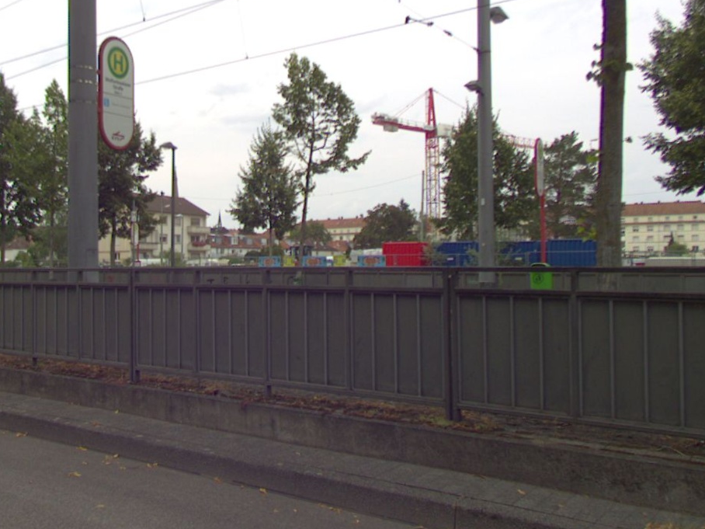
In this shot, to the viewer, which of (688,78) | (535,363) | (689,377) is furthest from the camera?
(688,78)

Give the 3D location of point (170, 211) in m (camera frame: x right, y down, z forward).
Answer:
(-5.41, -1.53, 22.56)

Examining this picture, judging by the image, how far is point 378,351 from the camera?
5280 mm

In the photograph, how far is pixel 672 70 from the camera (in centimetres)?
2514

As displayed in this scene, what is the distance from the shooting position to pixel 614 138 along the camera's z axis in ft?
16.6

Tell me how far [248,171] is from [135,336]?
29.7 meters

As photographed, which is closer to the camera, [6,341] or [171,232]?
[6,341]

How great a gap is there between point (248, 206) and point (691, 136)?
1675 cm

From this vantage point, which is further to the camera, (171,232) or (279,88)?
(171,232)

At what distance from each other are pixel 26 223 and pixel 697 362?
46.9 meters

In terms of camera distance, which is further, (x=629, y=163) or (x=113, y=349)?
(x=113, y=349)

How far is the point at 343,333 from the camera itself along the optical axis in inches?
213

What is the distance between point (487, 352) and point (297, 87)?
1500 cm

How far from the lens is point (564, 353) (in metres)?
4.72

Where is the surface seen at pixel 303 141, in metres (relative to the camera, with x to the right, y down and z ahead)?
(-1.25, -3.02, 19.71)

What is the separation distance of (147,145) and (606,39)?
38067mm

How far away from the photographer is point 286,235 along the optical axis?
3520 cm

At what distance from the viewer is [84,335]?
6.76 m

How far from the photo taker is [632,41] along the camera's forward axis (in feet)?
16.5

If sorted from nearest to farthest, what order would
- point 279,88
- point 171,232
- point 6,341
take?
point 6,341 → point 279,88 → point 171,232

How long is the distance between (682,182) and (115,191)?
25083mm

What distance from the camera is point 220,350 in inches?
233

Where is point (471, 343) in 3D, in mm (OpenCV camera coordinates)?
(694, 467, 4964)
